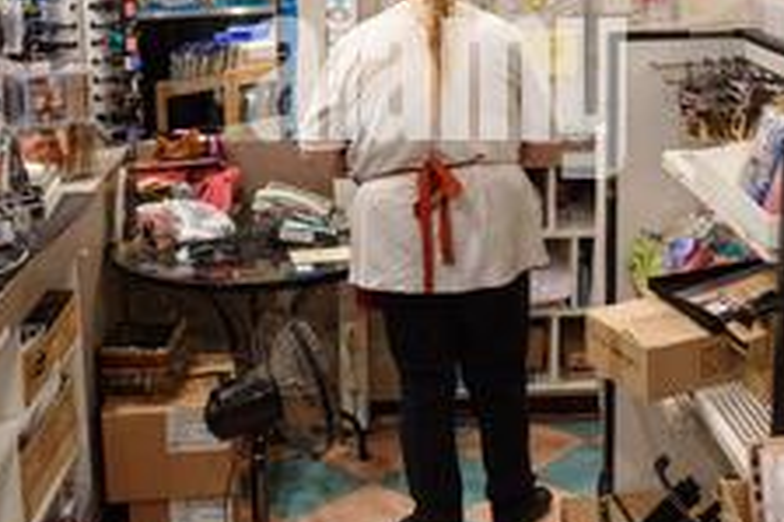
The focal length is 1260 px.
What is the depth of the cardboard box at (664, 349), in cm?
255.9
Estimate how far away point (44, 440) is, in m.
2.963
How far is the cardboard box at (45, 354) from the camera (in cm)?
306.1
